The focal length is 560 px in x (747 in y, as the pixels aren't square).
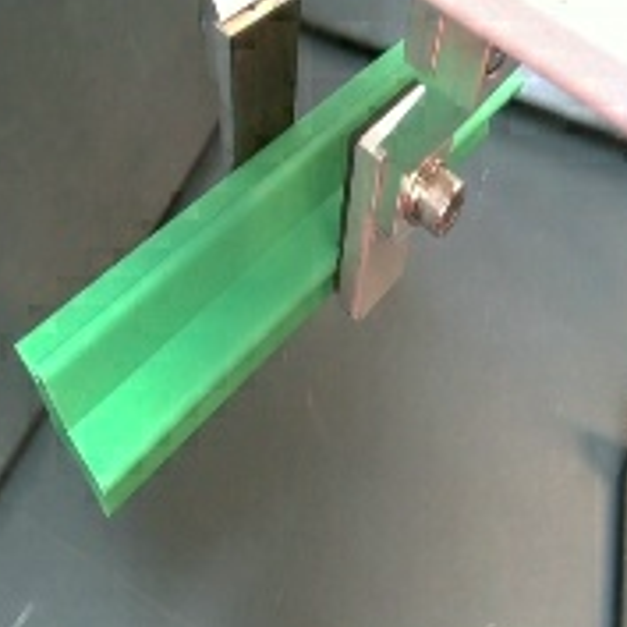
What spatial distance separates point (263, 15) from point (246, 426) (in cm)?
11.4

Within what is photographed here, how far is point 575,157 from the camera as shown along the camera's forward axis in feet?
1.001

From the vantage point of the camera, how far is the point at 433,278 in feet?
0.840

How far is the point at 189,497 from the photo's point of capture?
7.73 inches

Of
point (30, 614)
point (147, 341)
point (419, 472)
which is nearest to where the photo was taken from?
point (147, 341)

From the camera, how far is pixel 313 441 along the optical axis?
212 mm

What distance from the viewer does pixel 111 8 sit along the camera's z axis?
0.776 ft

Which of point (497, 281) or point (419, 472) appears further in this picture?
point (497, 281)

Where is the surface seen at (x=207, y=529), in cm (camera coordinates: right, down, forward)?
(-3.8, 5.7, 19.2)

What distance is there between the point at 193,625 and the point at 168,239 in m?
0.102

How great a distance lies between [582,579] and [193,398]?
0.499 feet

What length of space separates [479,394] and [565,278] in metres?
0.070

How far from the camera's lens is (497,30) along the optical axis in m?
0.071

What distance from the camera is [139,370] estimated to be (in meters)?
0.126

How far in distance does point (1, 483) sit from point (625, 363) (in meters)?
0.252

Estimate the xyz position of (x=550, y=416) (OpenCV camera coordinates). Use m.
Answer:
(0.095, 0.031, 0.228)

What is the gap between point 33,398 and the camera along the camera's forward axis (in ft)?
0.642

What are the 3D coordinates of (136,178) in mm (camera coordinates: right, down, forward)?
(-78, -44, 240)

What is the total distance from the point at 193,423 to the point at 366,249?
2.01 inches

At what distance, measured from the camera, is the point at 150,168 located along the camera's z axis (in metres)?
0.246

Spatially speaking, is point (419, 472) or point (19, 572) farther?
point (419, 472)

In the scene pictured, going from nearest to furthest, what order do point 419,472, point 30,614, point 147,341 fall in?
point 147,341
point 30,614
point 419,472
